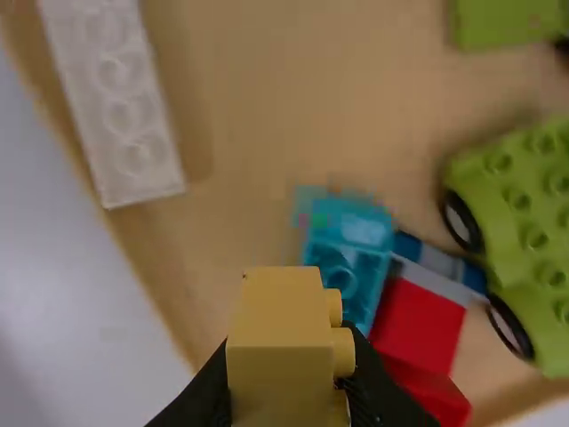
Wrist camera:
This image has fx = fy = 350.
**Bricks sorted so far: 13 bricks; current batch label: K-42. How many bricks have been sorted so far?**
So far, 13 bricks have been sorted.

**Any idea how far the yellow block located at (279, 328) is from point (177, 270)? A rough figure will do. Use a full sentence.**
A straight line from the yellow block located at (279, 328) to point (177, 270) would be 10 centimeters long.

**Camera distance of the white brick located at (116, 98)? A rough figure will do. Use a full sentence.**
The white brick located at (116, 98) appears at a camera distance of 13 centimeters.

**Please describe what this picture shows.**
The picture shows a close, slightly blurred view of colorful plastic toy bricks, including white, teal, red and green pieces, on a tan surface, with a yellow block at the dark gripper in the foreground.

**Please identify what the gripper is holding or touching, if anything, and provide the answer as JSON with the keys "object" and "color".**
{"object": "toy block", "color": "yellow"}

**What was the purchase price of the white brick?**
Cannot be determined from the photo.

